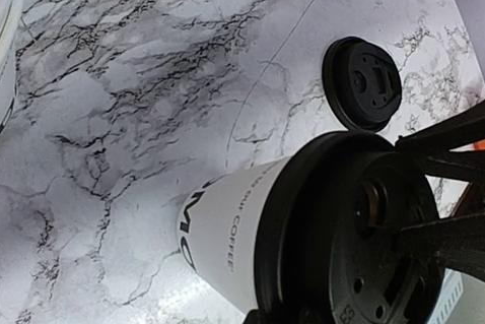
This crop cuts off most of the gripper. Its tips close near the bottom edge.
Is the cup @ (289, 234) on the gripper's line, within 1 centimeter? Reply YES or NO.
NO
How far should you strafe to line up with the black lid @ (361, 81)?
right by 6.8 centimeters
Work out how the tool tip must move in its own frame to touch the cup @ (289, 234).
right by 0.2 centimeters, up by 2.4 centimeters and forward by 1.4 centimeters
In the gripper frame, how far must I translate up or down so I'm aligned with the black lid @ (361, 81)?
up by 1.8 centimeters
